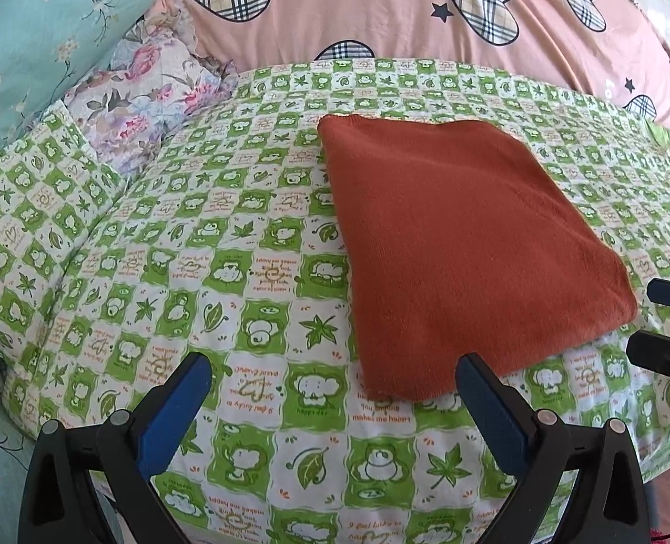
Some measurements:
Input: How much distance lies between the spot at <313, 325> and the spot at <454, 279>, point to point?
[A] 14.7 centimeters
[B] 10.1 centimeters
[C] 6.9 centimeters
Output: B
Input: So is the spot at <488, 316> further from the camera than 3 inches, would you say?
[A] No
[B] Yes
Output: B
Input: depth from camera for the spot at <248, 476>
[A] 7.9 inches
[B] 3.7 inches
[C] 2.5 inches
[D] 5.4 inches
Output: D
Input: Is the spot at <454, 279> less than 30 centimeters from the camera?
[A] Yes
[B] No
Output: A
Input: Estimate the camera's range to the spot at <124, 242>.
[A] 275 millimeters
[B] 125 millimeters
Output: A
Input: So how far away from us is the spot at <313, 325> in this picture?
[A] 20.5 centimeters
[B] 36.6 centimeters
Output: A
